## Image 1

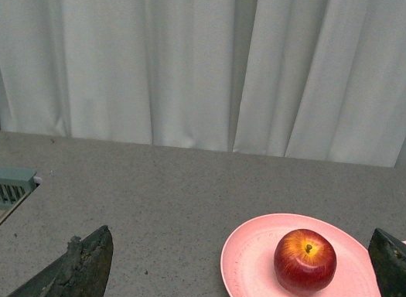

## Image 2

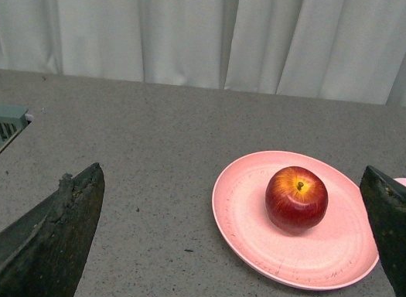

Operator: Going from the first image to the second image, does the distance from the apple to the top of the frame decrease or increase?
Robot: decrease
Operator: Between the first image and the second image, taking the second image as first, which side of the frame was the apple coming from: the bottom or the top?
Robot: the top
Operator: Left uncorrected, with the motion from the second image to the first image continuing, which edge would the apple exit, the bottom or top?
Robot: bottom
